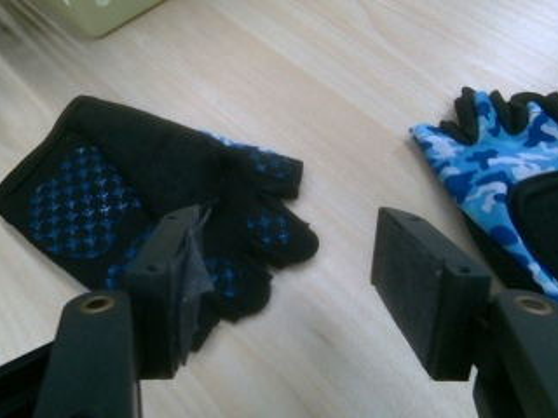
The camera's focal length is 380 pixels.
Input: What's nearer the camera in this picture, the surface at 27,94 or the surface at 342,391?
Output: The surface at 342,391
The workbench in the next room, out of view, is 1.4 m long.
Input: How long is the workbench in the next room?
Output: The workbench in the next room is 1.4 m long.
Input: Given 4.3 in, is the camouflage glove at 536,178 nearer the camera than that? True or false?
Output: False
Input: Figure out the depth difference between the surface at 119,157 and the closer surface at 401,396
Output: 1 in
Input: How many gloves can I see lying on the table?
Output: There are two gloves on the table.
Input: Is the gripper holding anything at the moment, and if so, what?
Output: It isn't holding anything.
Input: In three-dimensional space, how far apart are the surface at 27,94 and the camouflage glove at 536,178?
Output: 10 in
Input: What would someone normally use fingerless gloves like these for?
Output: They are normally used to protect the hands and improve grip during activities like cycling or exercise.
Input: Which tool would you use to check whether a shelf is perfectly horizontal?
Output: A spirit level
